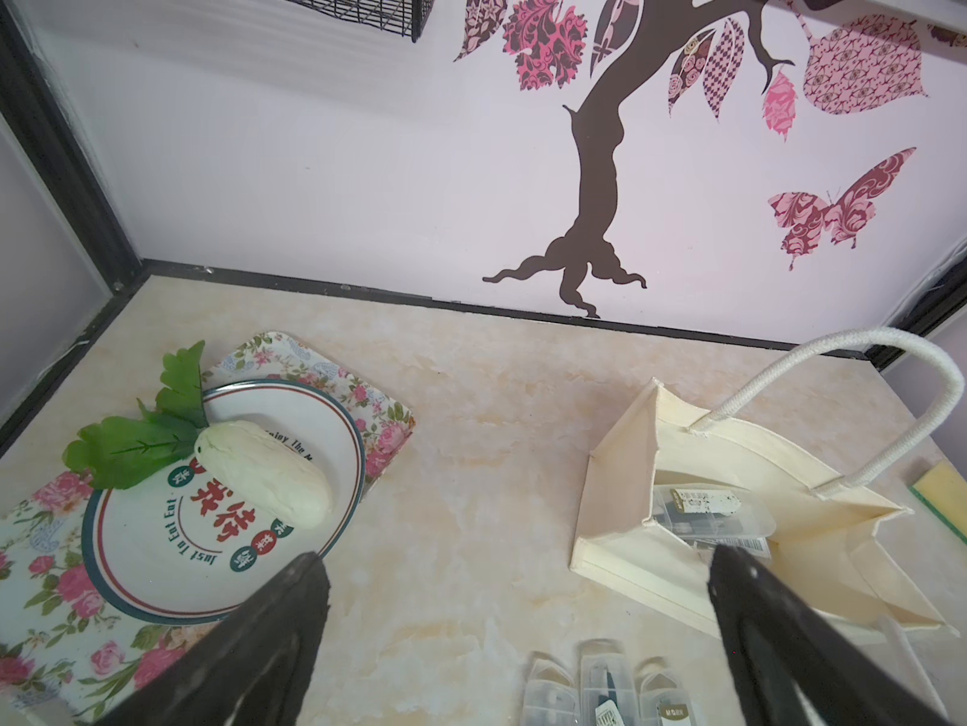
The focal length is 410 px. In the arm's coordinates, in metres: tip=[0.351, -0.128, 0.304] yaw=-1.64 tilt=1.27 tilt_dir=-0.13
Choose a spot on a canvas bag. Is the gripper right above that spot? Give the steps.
Canvas bag: at (672, 442)
Going straight down, the gripper lands at: (430, 722)
Offset right in the picture: about 0.190 m
Offset up in the picture: about 0.179 m
Picture right, in the arm's axes = (cos(yaw), sin(yaw)) = (cos(-1.64), sin(-1.64)) = (-0.069, -0.998)
Picture up, in the arm's axes = (-sin(yaw), cos(yaw)) = (0.998, -0.069)
Move = offset right * picture right + offset up * picture up = 0.190 * (-0.069, -0.998) + 0.179 * (0.998, -0.069) = (0.166, -0.202) m
Goal = tip + move = (0.351, -0.128) + (0.166, -0.202) = (0.517, -0.330) m
Length of the move = sqrt(0.166^2 + (-0.202)^2) = 0.261 m
Lined up (within 0.02 m)? 0.261 >= 0.02, so no
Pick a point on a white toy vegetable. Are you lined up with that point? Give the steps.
White toy vegetable: at (241, 455)
Going straight down, the gripper lands at: (430, 722)
Offset right in the picture: about -0.176 m
Offset up in the picture: about 0.144 m
Picture right, in the arm's axes = (cos(yaw), sin(yaw)) = (cos(-1.64), sin(-1.64)) = (-0.069, -0.998)
Picture up, in the arm's axes = (-sin(yaw), cos(yaw)) = (0.998, -0.069)
Move = offset right * picture right + offset up * picture up = -0.176 * (-0.069, -0.998) + 0.144 * (0.998, -0.069) = (0.156, 0.166) m
Goal = tip + move = (0.351, -0.128) + (0.156, 0.166) = (0.507, 0.038) m
Length of the move = sqrt(0.156^2 + 0.166^2) = 0.228 m
Lined up (within 0.02 m)? 0.228 >= 0.02, so no
